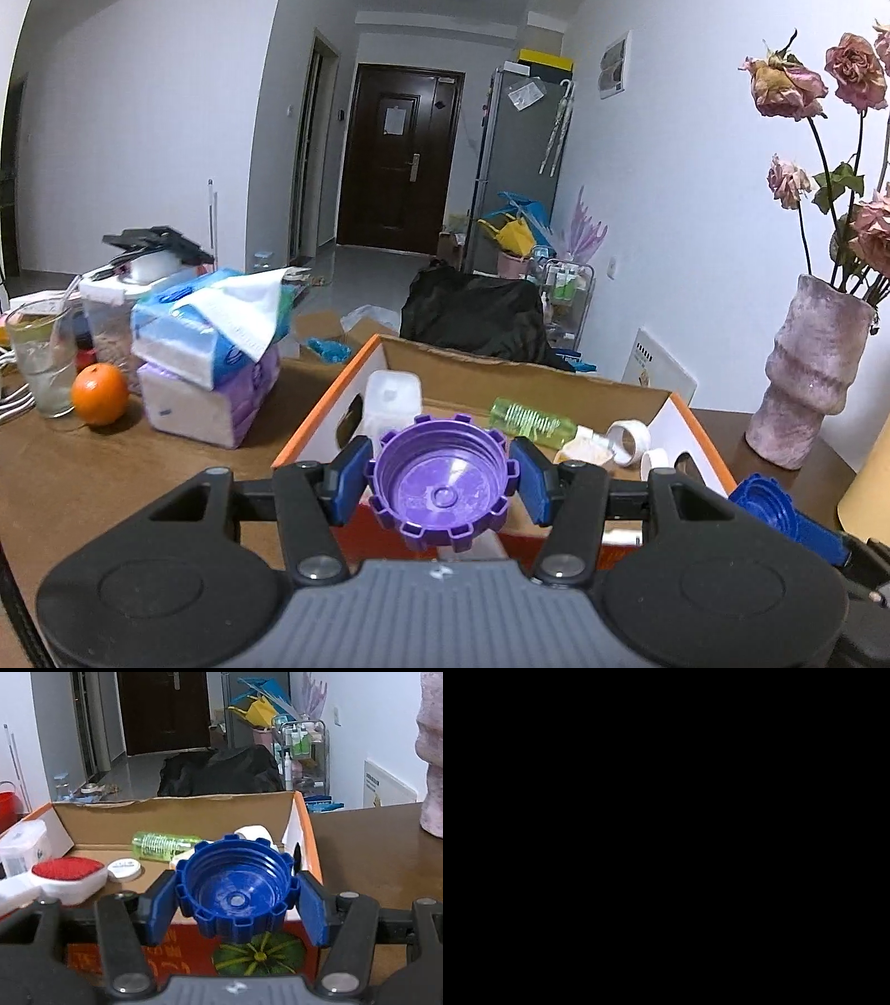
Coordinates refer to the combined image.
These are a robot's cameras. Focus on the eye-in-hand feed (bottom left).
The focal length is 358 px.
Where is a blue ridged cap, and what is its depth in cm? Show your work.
Pixel: (237, 889)
Edges: (179, 906), (295, 872)
Size in pixels = √((295 - 179)² + (906 - 872)²) = 121 px
Real size ≈ 4.6 cm
Distance from the camera = focal length · real size / size in pixels = 358 · 4.6 / 121 = 13.6 cm
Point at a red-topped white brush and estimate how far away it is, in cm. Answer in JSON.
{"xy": [67, 877], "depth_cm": 26.1}
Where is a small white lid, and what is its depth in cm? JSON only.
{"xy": [125, 870], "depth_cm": 37.0}
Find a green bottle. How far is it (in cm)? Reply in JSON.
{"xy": [165, 844], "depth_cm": 39.3}
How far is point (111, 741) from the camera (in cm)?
407.7
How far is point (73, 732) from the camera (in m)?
3.04
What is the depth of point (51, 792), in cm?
249.5
